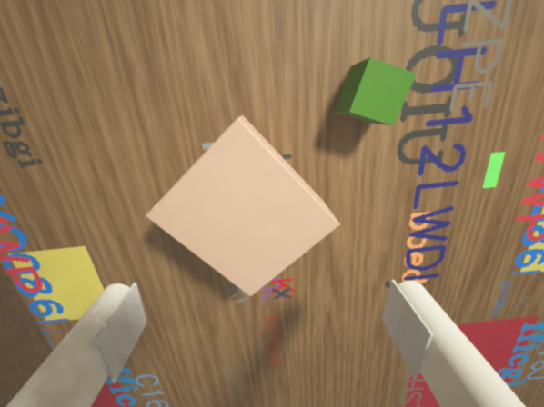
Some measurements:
nearer the camera? the spot at pixel (6, 388) or the spot at pixel (45, 87)
The spot at pixel (45, 87)
Find the distance between the block at (375, 92) and the camera.
11.9 cm
Is the box at (244, 210) out past 6 cm from the camera?
Yes
How far apart are the box at (244, 210) and the block at (375, 92) in real space, point to point?
8.8 cm
Which sits closer to the camera, the spot at pixel (144, 342) or the spot at pixel (167, 166), in this frame?
The spot at pixel (167, 166)
Range to the spot at pixel (354, 146)?
15.3 cm
